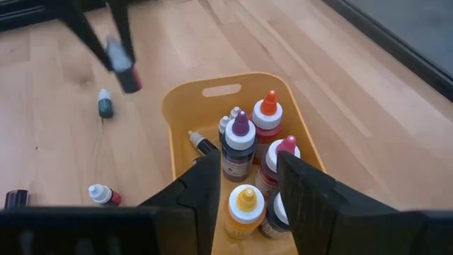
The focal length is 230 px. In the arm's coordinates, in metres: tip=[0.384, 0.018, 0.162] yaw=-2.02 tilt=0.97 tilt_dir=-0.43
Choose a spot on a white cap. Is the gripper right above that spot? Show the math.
White cap: at (244, 217)
Spot straight below the gripper: (244, 211)
Gap right in the image: about 0.001 m
Gap up in the image: about -0.004 m
Image right, in the arm's axes = (cos(yaw), sin(yaw)) = (cos(-2.02), sin(-2.02)) = (-0.434, -0.901)
Image up, in the arm's axes = (-sin(yaw), cos(yaw)) = (0.901, -0.434)
Move = gap right * image right + gap up * image up = 0.001 * (-0.434, -0.901) + (-0.004) * (0.901, -0.434) = (-0.004, 0.001) m
New position = tip + move = (0.384, 0.018) + (-0.004, 0.001) = (0.380, 0.019) m
Length of the move = sqrt((-0.004)^2 + 0.001^2) = 0.004 m
Lined up (within 0.02 m)? 0.004 < 0.02, so yes
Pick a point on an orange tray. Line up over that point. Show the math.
Orange tray: at (202, 100)
Spot straight below the gripper: (244, 211)
Gap right in the image: about -0.044 m
Gap up in the image: about 0.139 m
Image right, in the arm's axes = (cos(yaw), sin(yaw)) = (cos(-2.02), sin(-2.02)) = (-0.434, -0.901)
Image up, in the arm's axes = (-sin(yaw), cos(yaw)) = (0.901, -0.434)
Move = gap right * image right + gap up * image up = -0.044 * (-0.434, -0.901) + 0.139 * (0.901, -0.434) = (0.144, -0.021) m
New position = tip + move = (0.384, 0.018) + (0.144, -0.021) = (0.528, -0.003) m
Length of the move = sqrt(0.144^2 + (-0.021)^2) = 0.146 m
Already lined up (within 0.02 m)? 0.146 >= 0.02, so no
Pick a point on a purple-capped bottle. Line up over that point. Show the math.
Purple-capped bottle: at (239, 142)
Spot straight below the gripper: (244, 211)
Gap right in the image: about -0.002 m
Gap up in the image: about 0.057 m
Image right, in the arm's axes = (cos(yaw), sin(yaw)) = (cos(-2.02), sin(-2.02)) = (-0.434, -0.901)
Image up, in the arm's axes = (-sin(yaw), cos(yaw)) = (0.901, -0.434)
Move = gap right * image right + gap up * image up = -0.002 * (-0.434, -0.901) + 0.057 * (0.901, -0.434) = (0.052, -0.023) m
New position = tip + move = (0.384, 0.018) + (0.052, -0.023) = (0.436, -0.005) m
Length of the move = sqrt(0.052^2 + (-0.023)^2) = 0.057 m
Already lined up (within 0.02 m)? 0.057 >= 0.02, so no
